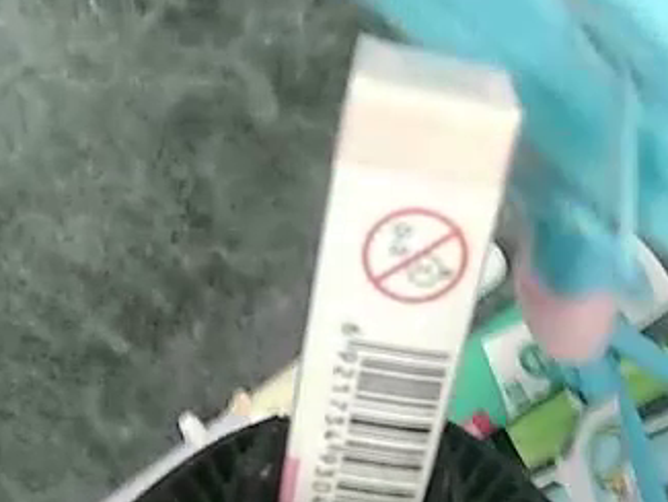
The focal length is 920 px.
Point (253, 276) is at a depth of 204mm.
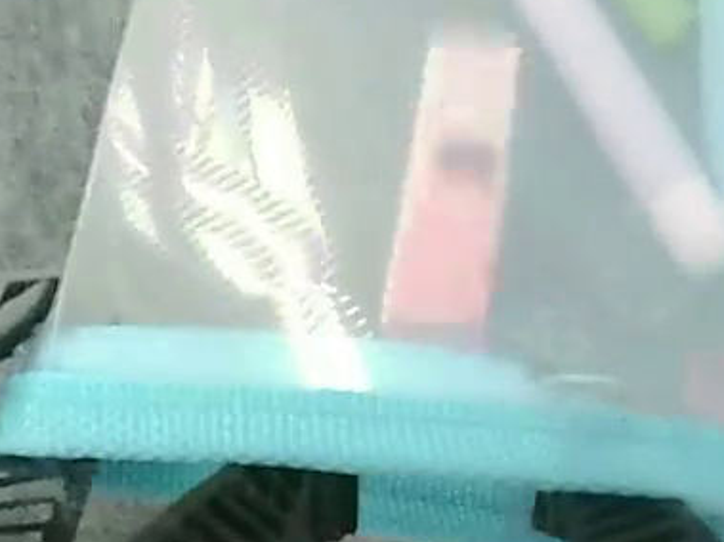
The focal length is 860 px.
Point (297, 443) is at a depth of 107mm.
